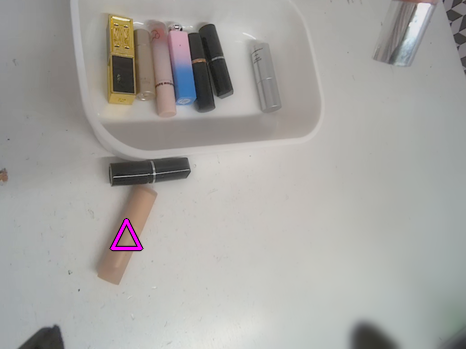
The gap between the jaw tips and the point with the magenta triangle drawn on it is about 193 mm.
